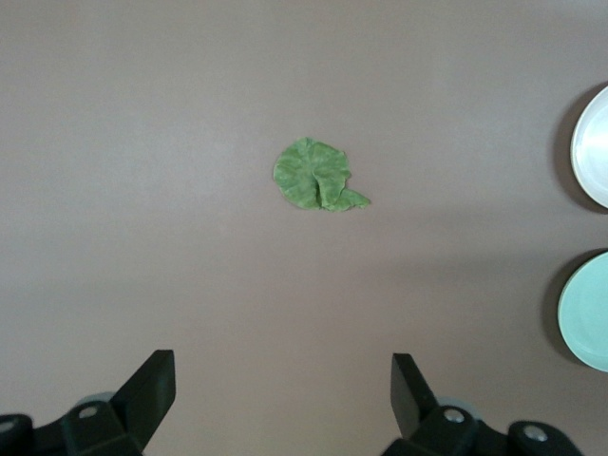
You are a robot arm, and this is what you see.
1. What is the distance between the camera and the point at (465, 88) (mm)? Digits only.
545
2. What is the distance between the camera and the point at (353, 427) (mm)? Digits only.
619
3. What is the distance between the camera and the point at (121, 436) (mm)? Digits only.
89
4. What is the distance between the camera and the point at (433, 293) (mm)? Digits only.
585
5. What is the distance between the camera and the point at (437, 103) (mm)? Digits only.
549
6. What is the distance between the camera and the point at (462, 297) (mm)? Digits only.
585
